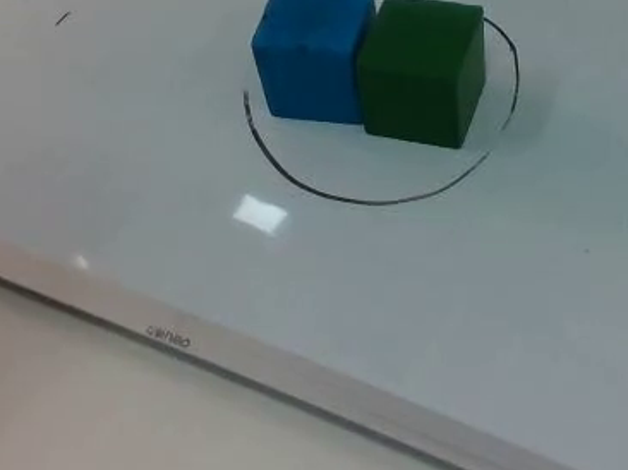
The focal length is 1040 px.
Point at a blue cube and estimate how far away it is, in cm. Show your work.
Location: (313, 26)
Edges: (252, 43), (356, 53)
Size in the image = √((356 − 252)² + (53 − 43)²) = 104 px
True size ≈ 5.0 cm
Distance = focal length × true size ÷ size in the image = 1040 × 5.0 ÷ 104 = 50.0 cm
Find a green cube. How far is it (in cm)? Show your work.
Location: (419, 60)
Edges: (411, 139), (431, 0)
Size in the image = √((431 − 411)² + (139 − 0)²) = 140 px
True size ≈ 6.7 cm
Distance = focal length × true size ÷ size in the image = 1040 × 6.7 ÷ 140 = 49.8 cm
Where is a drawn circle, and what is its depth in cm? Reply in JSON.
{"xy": [354, 168], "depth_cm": 49.8}
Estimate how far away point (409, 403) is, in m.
0.41
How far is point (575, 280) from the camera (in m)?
0.45
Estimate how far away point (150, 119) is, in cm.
53.3
